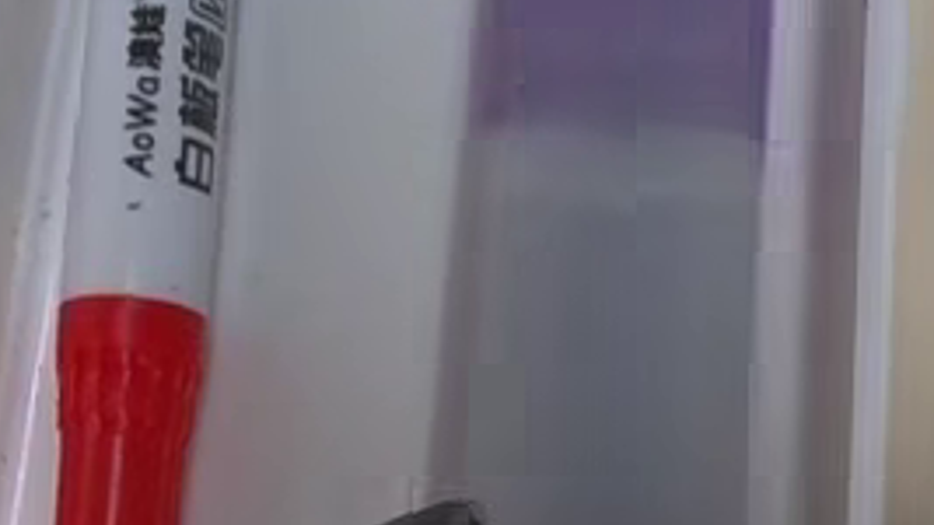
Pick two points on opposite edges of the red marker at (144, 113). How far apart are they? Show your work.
Actual span ≈ 1.3 cm
Opposite edges: (80, 108), (227, 121)
Span in the image = √((227 − 80)² + (121 − 108)²) = 148 px
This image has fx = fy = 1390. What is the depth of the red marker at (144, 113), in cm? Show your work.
Depth = focal length × actual span / span in the image = 1390 × 1.3 / 148 = 12.2 cm
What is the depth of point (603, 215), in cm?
13.1
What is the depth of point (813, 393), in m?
0.127
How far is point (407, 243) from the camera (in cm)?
13.4
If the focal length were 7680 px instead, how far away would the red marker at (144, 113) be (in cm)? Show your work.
Depth = focal length × actual span / span in the image = 7680 × 1.3 / 148 = 67.5 cm
